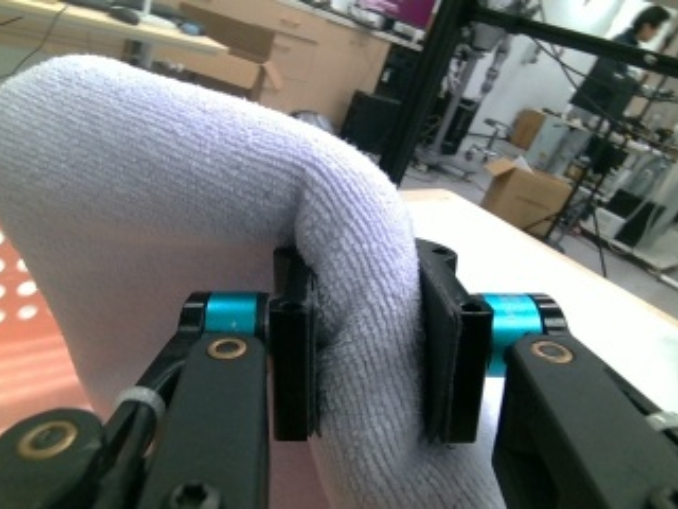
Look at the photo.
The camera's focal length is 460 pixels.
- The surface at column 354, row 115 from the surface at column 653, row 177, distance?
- ~216.4 centimeters
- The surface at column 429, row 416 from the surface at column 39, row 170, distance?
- ~9.1 centimeters
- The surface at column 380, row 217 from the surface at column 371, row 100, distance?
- ~332.4 centimeters
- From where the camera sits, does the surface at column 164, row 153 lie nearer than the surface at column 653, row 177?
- Yes
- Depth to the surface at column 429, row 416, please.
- ~8.6 centimeters
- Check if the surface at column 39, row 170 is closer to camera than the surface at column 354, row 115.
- Yes
